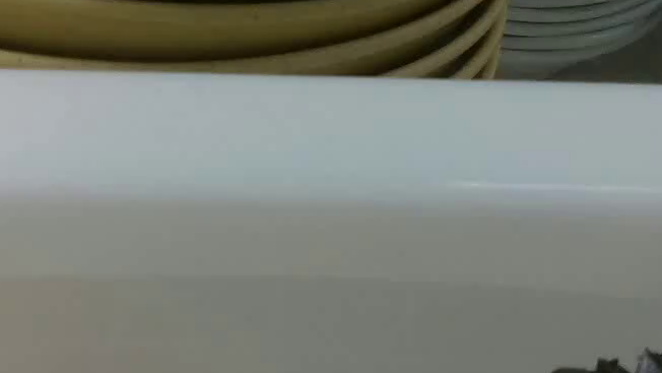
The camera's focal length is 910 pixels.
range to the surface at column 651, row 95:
14 centimetres
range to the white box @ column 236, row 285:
14 centimetres
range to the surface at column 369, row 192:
12 centimetres
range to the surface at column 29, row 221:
12 centimetres
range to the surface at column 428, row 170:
13 centimetres
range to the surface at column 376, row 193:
12 centimetres
